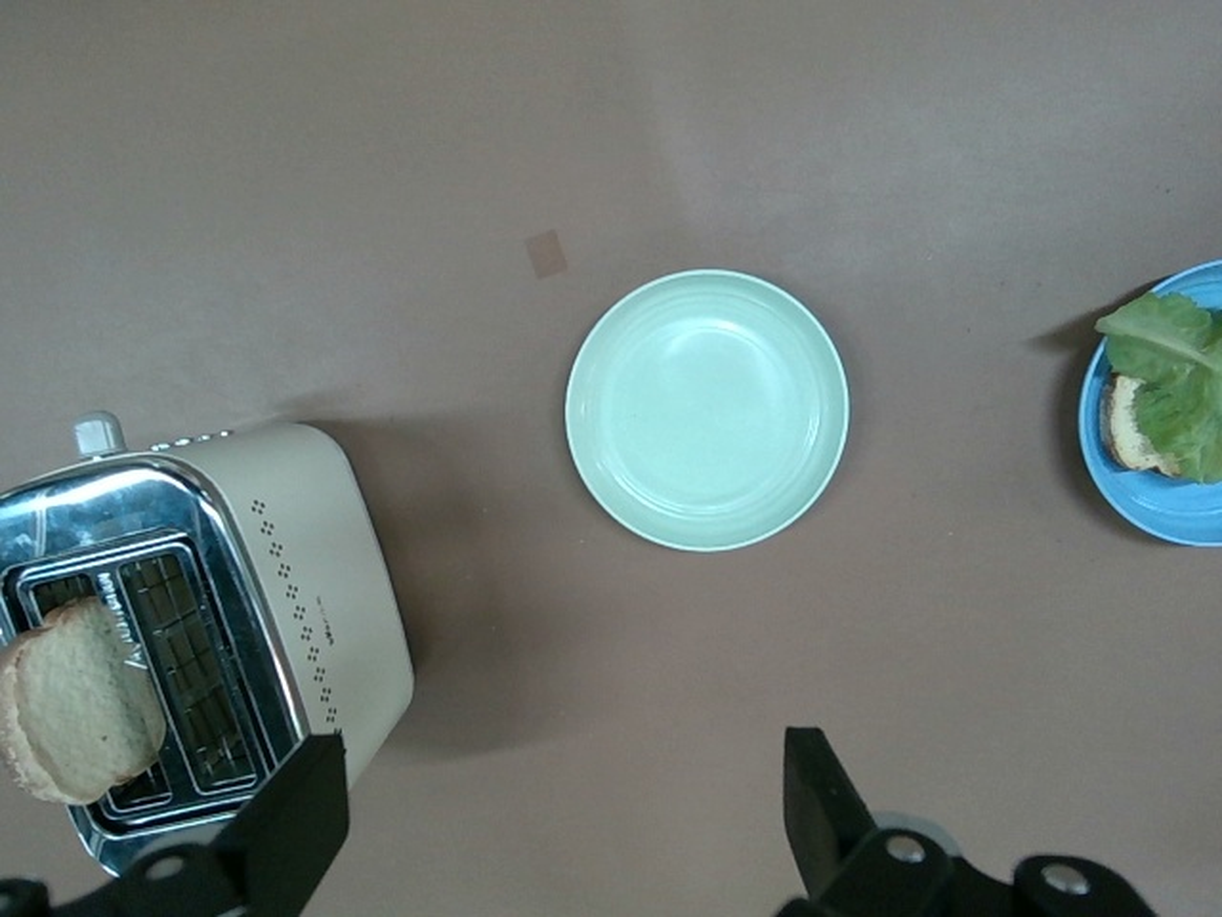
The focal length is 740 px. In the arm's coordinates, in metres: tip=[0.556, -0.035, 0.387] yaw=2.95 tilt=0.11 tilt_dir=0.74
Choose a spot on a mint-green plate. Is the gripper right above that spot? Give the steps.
Mint-green plate: pixel (707, 409)
Where the gripper would land: (638, 457)
Offset right in the picture ≈ 0.049 m
Offset up in the picture ≈ 0.035 m
Picture right, in the arm's axes = (cos(yaw), sin(yaw)) = (cos(2.95), sin(2.95)) = (-0.982, 0.190)
Picture up, in the arm's axes = (-sin(yaw), cos(yaw)) = (-0.190, -0.982)
Move = offset right × picture right + offset up × picture up = 0.049 × (-0.982, 0.190) + 0.035 × (-0.190, -0.982) = (-0.055, -0.025) m
Goal = tip + move = (0.556, -0.035) + (-0.055, -0.025) = (0.501, -0.060) m
Length of the move = √((-0.055)² + (-0.025)²) = 0.060 m
Lined up (within 0.02 m)? 0.060 ≥ 0.02, so no
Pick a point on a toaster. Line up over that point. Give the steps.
Toaster: pixel (226, 545)
Where the gripper would land: (638, 457)
Offset right in the picture ≈ -0.214 m
Offset up in the picture ≈ -0.017 m
Picture right, in the arm's axes = (cos(yaw), sin(yaw)) = (cos(2.95), sin(2.95)) = (-0.982, 0.190)
Picture up, in the arm's axes = (-sin(yaw), cos(yaw)) = (-0.190, -0.982)
Move = offset right × picture right + offset up × picture up = -0.214 × (-0.982, 0.190) + (-0.017) × (-0.190, -0.982) = (0.213, -0.024) m
Goal = tip + move = (0.556, -0.035) + (0.213, -0.024) = (0.769, -0.059) m
Length of the move = √(0.213² + (-0.024)²) = 0.214 m
Lined up before the move (within 0.02 m)? 0.214 ≥ 0.02, so no
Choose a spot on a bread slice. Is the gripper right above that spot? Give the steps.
Bread slice: pixel (83, 721)
Where the gripper would land: (638, 457)
Offset right in the picture ≈ -0.291 m
Offset up in the picture ≈ -0.108 m
Picture right, in the arm's axes = (cos(yaw), sin(yaw)) = (cos(2.95), sin(2.95)) = (-0.982, 0.190)
Picture up, in the arm's axes = (-sin(yaw), cos(yaw)) = (-0.190, -0.982)
Move = offset right × picture right + offset up × picture up = -0.291 × (-0.982, 0.190) + (-0.108) × (-0.190, -0.982) = (0.306, 0.051) m
Goal = tip + move = (0.556, -0.035) + (0.306, 0.051) = (0.862, 0.016) m
Length of the move = √(0.306² + 0.051²) = 0.310 m
Lined up (within 0.02 m)? 0.310 ≥ 0.02, so no
